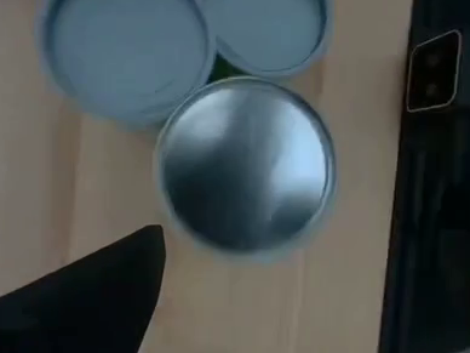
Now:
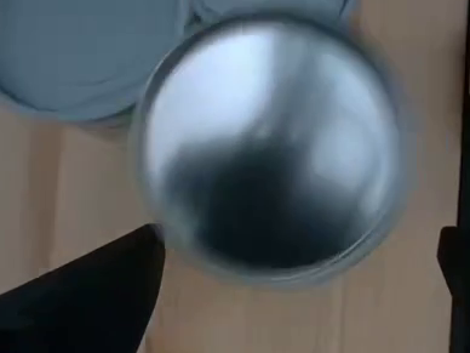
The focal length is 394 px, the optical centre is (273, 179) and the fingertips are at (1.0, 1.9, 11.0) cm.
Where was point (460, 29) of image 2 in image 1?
[402, 57]
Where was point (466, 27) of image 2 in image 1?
[407, 55]
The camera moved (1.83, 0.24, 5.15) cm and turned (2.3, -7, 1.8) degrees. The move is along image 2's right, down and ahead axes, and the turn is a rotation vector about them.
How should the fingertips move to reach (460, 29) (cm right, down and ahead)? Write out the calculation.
Match in image 1: (402, 57)
Lens distortion: small
With the camera's turn undone = (402, 57) rotated by (-2.3, 7, -1.8) degrees = (452, 64)
Parallax in y = 64 - 29 = 35 px
Pixels from centre = 64 - 179 = -115 px
Depth = (focal length * move down - pixels from centre * move ahead) / parallax = (394 * 0.24 - (-115) * 5.15) / 35 = (94.56 - (-592.25)) / 35 = 686.81 / 35 = 19.6 cm
Right of the camera = (x - centre x) * depth / focal length = (460 - 273) * 19.6 / 394 = 9.3 cm
Down from the camera = (y - centre y) * depth / focal length = (29 - 179) * 19.6 / 394 = -7.5 cm
Offset = (right, down, depth) - fingertips = (9.3, -7.5, 19.6) - (1.0, 1.9, 11.0) = (8.3, -9.4, 8.6) cm
Between the fingers? no
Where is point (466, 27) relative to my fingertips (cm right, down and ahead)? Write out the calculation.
Match in image 1: (407, 55)
Lens distortion: small
With the camera's turn undone = (407, 55) rotated by (-2.3, 7, -1.8) degrees = (457, 61)
Parallax in y = 61 - 27 = 34 px
Pixels from centre = 61 - 179 = -118 px
Depth = (focal length * move down - pixels from centre * move ahead) / parallax = (394 * 0.24 - (-118) * 5.15) / 34 = (94.56 - (-607.7)) / 34 = 702.26 / 34 = 20.7 cm
Right of the camera: about 10.3 cm
Down from the camera: about -8.1 cm
Offset = (right, down, depth) - fingertips = (10.3, -8.1, 20.7) - (1.0, 1.9, 11.0) = (9.3, -10.0, 9.7) cm
Between the fingers? no
